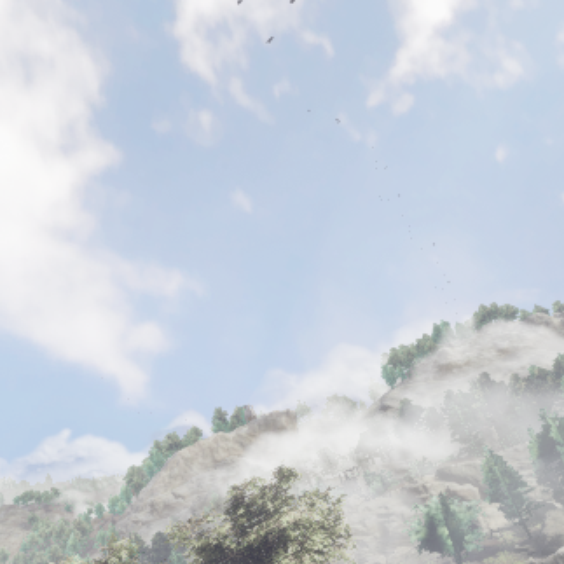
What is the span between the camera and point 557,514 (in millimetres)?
50880

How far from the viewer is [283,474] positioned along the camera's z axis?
28972mm

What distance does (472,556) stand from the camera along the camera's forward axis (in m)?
56.7

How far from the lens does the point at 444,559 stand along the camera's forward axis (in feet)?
198
